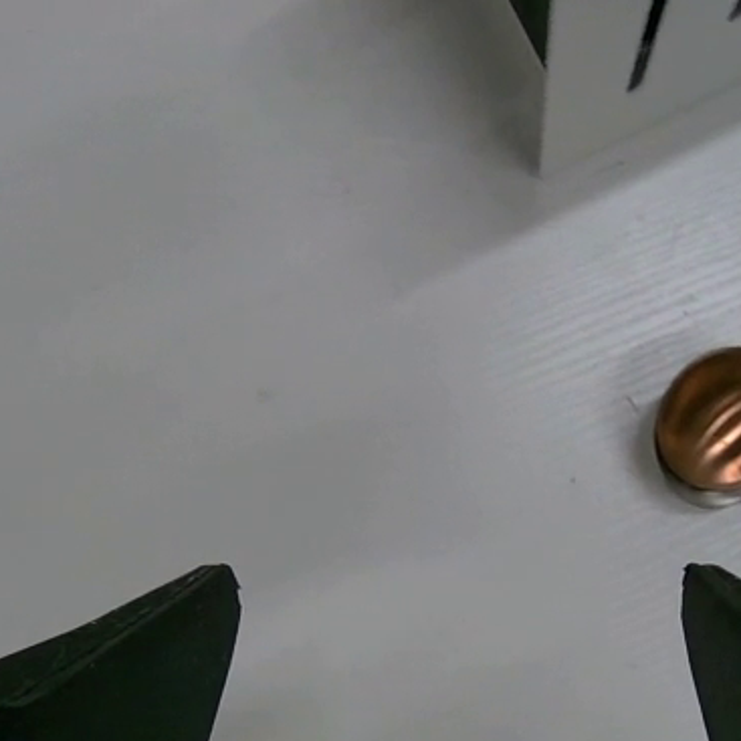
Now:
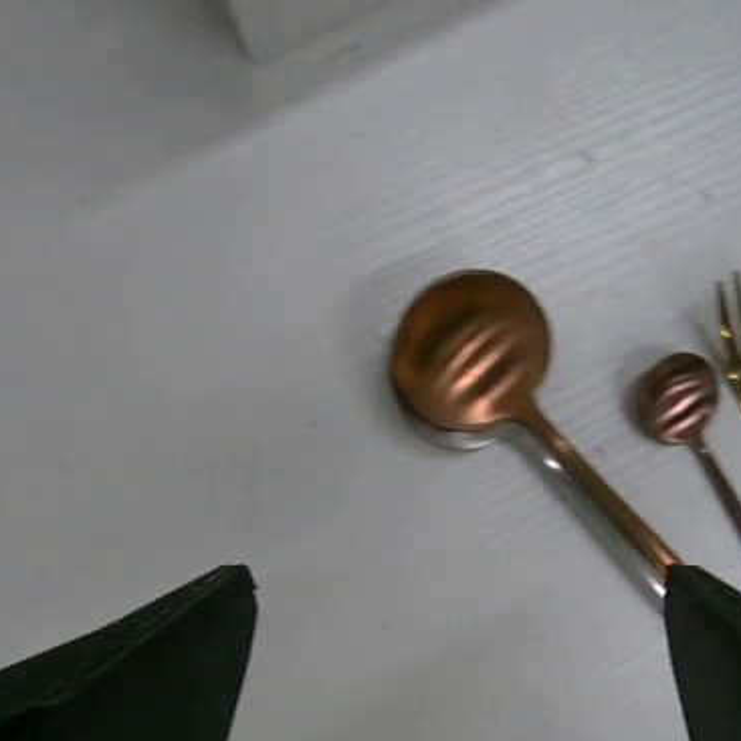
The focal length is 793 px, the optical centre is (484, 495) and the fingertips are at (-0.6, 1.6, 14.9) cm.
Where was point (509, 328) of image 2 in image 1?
out of view
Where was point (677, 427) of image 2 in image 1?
out of view
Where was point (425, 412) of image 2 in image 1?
[681, 473]
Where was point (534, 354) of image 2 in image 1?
out of view
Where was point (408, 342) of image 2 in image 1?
[673, 410]
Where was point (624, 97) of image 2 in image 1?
out of view
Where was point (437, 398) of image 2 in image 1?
[693, 461]
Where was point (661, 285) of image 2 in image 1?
out of view
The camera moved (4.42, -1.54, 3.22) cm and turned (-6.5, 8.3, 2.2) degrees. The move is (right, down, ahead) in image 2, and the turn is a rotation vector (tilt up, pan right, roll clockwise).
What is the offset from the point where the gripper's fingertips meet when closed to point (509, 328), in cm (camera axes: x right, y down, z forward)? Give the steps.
Same point in image 1: out of view, so can't triangulate
Depth by eye: about 22.9 cm
Right of the camera = (x - centre x) * depth / focal length = (509 - 484) * 22.9 / 793 = 0.7 cm
Down from the camera = (y - centre y) * depth / focal length = (328 - 495) * 22.9 / 793 = -4.8 cm
Offset = (right, down, depth) - fingertips = (0.7, -4.8, 22.9) - (-0.6, 1.6, 14.9) = (1.3, -6.4, 8.0) cm
Would closing now pinch that exact spot? no
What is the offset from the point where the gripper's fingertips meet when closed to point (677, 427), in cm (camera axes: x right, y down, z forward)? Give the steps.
Same point in image 1: out of view, so can't triangulate
Depth by eye: about 25.2 cm
Right of the camera = (x - centre x) * depth / focal length = (677 - 484) * 25.2 / 793 = 6.1 cm
Down from the camera = (y - centre y) * depth / focal length = (427 - 495) * 25.2 / 793 = -2.2 cm
Offset = (right, down, depth) - fingertips = (6.1, -2.2, 25.2) - (-0.6, 1.6, 14.9) = (6.7, -3.8, 10.3) cm
Would closing now pinch that exact spot? no
